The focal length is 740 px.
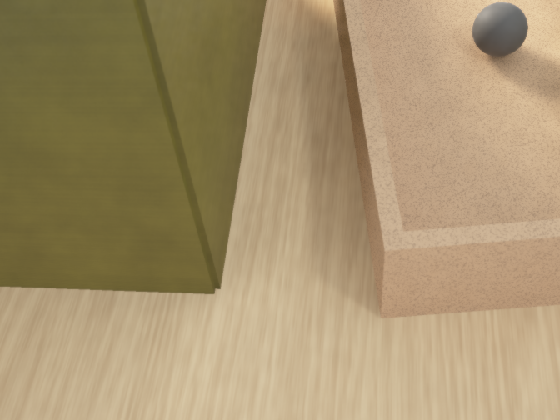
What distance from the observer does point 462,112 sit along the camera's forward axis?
0.57m

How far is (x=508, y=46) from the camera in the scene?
1.917ft

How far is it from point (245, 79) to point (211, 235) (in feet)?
0.55

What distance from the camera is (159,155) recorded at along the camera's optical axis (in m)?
0.39

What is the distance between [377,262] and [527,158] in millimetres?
157

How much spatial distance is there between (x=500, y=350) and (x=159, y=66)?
26.7 cm

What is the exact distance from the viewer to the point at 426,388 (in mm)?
439

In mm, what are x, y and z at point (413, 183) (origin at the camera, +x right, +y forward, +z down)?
(96, 533, -19)

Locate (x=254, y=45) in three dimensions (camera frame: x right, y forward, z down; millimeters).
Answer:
(-21, 620, -139)

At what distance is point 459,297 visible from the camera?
1.494 ft

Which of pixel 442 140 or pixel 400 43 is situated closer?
pixel 442 140

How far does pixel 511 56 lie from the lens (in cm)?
60.9

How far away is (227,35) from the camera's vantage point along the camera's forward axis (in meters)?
0.50

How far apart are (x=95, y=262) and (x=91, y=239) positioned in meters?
0.03

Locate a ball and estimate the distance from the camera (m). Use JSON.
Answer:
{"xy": [500, 29], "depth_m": 0.578}

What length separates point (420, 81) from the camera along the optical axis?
1.965 feet

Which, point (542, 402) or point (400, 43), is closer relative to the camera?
point (542, 402)
